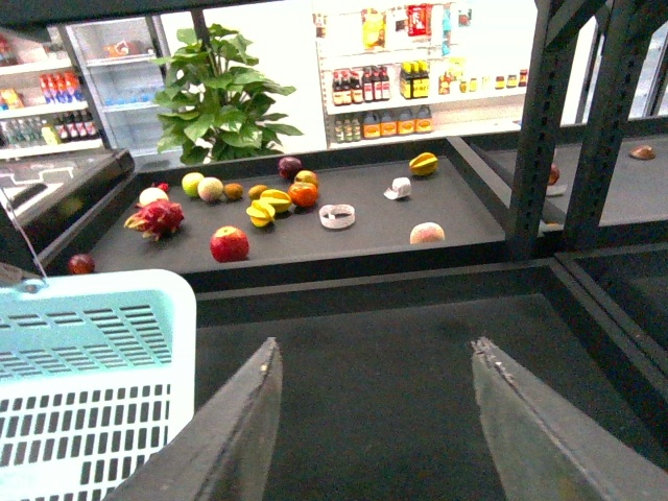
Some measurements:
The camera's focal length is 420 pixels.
Q1. Compute the depth of the point at column 212, row 426 in camera coordinates. Answer in a sentence.
A1. From the lens, the point at column 212, row 426 is about 7.0 centimeters away.

Q2. Under 70 centimeters from the camera, the point at column 74, row 368? Reply YES or NO.
A2. YES.

Q3. How far off is the point at column 402, row 223 from whoever took this picture? Answer in a sentence.
A3. The depth at the point at column 402, row 223 is 115.0 centimeters.

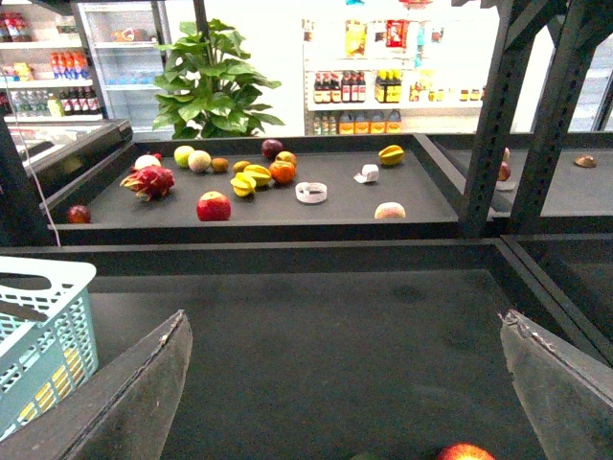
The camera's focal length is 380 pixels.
Q4. Compute the depth of the point at column 397, row 291 in camera coordinates. Answer in a sentence.
A4. From the lens, the point at column 397, row 291 is about 80.7 centimeters away.

Q5. Under 170 centimeters from the camera, the point at column 525, row 62? Reply YES or NO.
A5. YES.

Q6. How far off is the point at column 98, row 358 from whoever took this picture? Answer in a sentence.
A6. The depth at the point at column 98, row 358 is 64.9 centimeters.

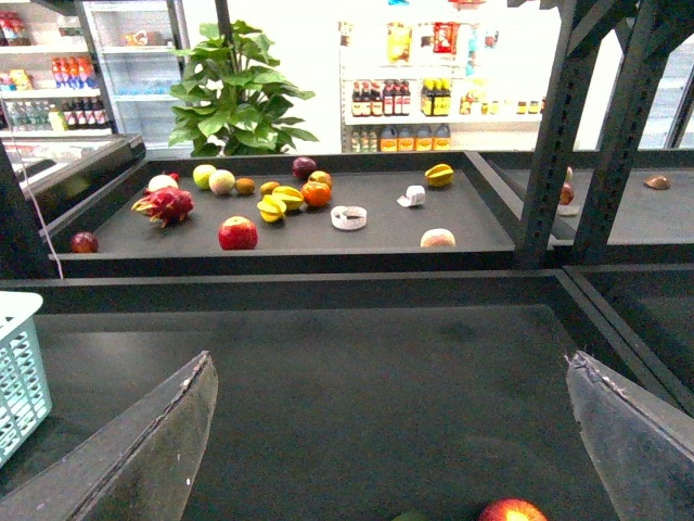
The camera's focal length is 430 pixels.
Q7. Compute the depth of the point at column 271, row 199 in camera coordinates. Answer in a sentence.
A7. From the lens, the point at column 271, row 199 is about 125.2 centimeters away.

Q8. Under 10 centimeters from the camera, the point at column 120, row 491? Reply YES or NO.
A8. YES.

Q9. How far off is the point at column 13, row 392 from whoever took this picture? Answer in a sentence.
A9. The depth at the point at column 13, row 392 is 56.0 centimeters.

